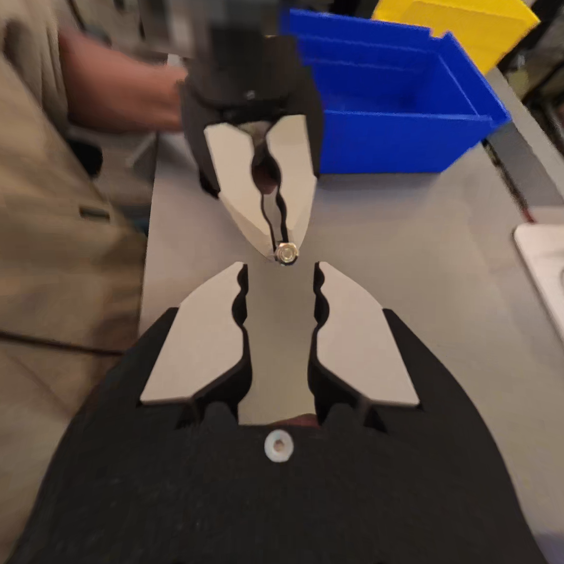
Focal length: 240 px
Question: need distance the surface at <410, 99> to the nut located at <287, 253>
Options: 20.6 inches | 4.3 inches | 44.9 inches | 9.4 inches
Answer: 20.6 inches

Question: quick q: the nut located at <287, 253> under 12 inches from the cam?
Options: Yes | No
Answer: Yes

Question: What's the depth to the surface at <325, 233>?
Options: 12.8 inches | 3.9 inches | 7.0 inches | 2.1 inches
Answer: 12.8 inches

